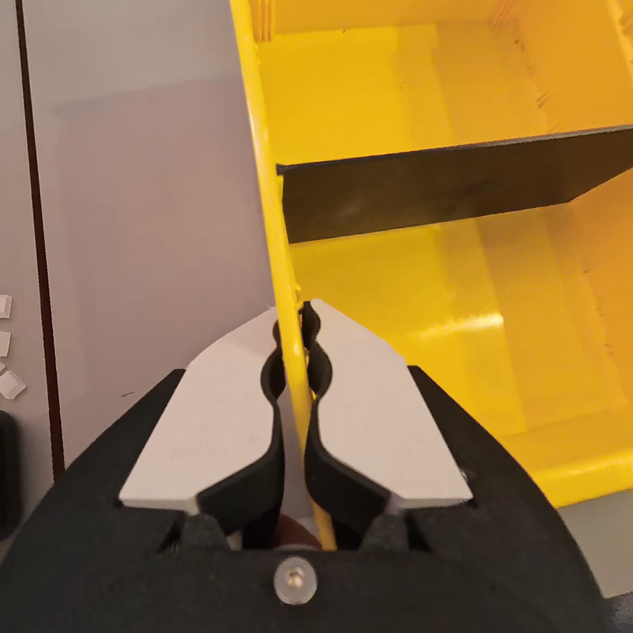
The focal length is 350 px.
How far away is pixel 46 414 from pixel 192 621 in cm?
23.1

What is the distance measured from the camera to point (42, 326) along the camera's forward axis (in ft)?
0.740

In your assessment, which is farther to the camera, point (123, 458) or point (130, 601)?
point (123, 458)

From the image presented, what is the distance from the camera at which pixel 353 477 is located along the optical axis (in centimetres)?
6.5

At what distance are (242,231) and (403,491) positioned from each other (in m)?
0.206

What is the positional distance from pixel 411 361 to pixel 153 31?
0.310 m

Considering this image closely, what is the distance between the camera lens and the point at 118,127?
253mm

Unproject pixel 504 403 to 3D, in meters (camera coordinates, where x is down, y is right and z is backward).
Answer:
(0.048, 0.102, -0.199)

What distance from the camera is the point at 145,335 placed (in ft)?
0.709

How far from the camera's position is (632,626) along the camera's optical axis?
20.4cm

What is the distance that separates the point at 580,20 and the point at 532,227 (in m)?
0.111

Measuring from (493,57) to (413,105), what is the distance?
66mm

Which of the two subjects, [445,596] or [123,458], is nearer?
[445,596]

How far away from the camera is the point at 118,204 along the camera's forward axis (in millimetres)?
238

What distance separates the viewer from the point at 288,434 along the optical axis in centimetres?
20.4

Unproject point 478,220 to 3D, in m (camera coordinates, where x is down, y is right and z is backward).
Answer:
(-0.055, 0.093, -0.216)

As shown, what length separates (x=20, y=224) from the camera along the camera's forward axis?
242 millimetres

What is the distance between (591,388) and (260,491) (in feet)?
0.706

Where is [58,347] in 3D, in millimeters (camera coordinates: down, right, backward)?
(20, -162, -211)

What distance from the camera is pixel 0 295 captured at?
0.229 metres
